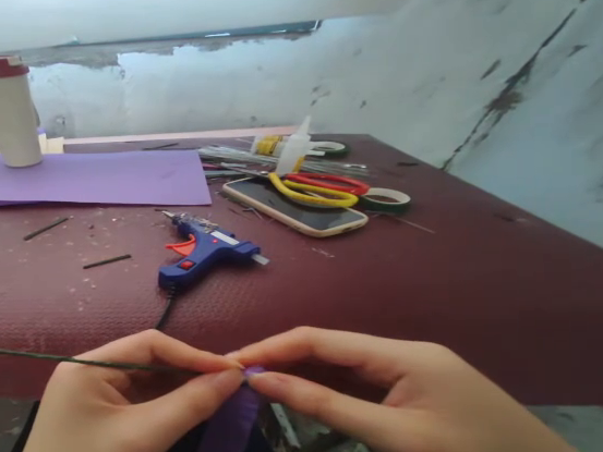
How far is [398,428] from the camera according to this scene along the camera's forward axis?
0.151m

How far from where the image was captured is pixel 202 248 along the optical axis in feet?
1.073

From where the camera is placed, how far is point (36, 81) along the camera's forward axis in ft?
1.818

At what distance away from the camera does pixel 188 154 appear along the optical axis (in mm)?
580

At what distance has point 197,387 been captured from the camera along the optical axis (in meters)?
0.144

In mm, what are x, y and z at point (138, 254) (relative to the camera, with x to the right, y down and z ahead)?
(-143, 35, 322)

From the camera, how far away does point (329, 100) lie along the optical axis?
2.925 ft

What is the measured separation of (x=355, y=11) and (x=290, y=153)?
0.426 m

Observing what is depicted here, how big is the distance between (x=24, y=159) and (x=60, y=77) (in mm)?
276

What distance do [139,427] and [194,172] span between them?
17.96 inches

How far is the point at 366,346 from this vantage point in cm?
17.3

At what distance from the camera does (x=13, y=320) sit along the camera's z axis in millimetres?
206

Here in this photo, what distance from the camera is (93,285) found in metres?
0.266

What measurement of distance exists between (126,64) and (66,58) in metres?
0.113

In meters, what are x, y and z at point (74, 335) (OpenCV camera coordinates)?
(-0.152, 0.110, 0.217)

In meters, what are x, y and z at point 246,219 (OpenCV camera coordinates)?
(-0.054, -0.011, 0.431)
